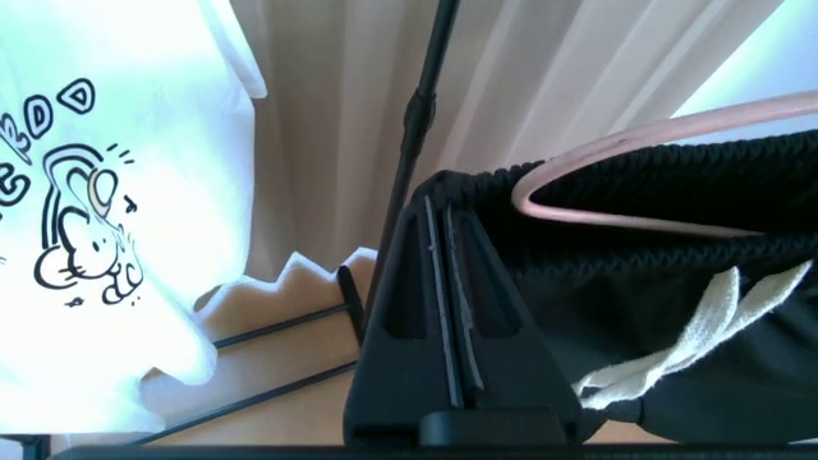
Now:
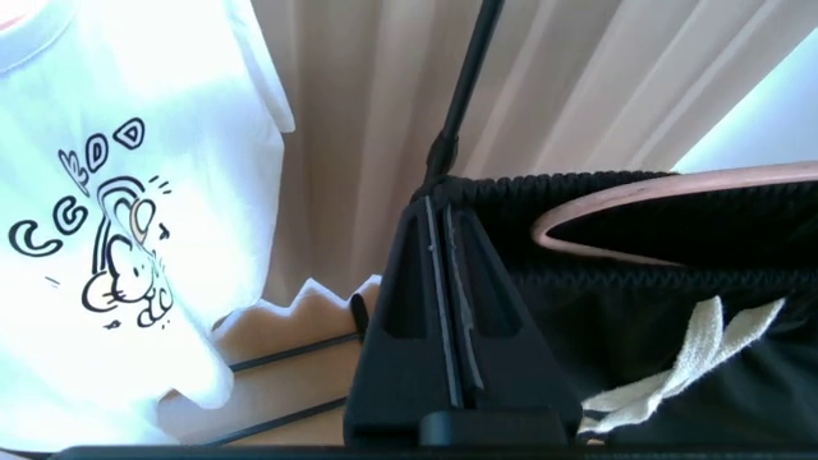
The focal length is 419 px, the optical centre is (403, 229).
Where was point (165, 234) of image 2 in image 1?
[132, 207]
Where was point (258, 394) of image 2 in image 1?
[245, 369]
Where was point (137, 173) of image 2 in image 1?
[91, 140]
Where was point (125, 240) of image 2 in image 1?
[81, 213]
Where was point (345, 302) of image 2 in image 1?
[332, 274]
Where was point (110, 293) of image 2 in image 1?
[67, 268]
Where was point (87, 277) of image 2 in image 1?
[38, 252]
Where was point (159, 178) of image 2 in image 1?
[118, 146]
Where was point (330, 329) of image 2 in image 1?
[318, 302]
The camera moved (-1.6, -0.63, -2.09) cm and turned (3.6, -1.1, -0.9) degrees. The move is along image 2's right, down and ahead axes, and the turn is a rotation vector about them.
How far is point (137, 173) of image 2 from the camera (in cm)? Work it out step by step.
Match in image 1: (91, 140)
Lens distortion: small
With the camera's turn undone = (91, 140) rotated by (-3.6, 1.1, 0.9) degrees = (108, 164)
Shift in x = 108 - 137 = -29 px
Pixels from centre = 108 - 403 = -295 px
Depth = (focal length * move right - pixels from centre * move ahead) / shift = (419 * (-1.6) - (-295) * (-2.09)) / (-29) = (-670.4 - 616.55) / (-29) = -1286.95 / (-29) = 44.4 cm
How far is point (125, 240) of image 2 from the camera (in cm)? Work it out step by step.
Match in image 1: (81, 213)
Lens distortion: small
With the camera's turn undone = (81, 213) rotated by (-3.6, 1.1, 0.9) degrees = (94, 234)
Shift in x = 94 - 125 = -31 px
Pixels from centre = 94 - 403 = -309 px
Depth = (focal length * move right - pixels from centre * move ahead) / shift = (419 * (-1.6) - (-309) * (-2.09)) / (-31) = (-670.4 - 645.81) / (-31) = -1316.21 / (-31) = 42.5 cm
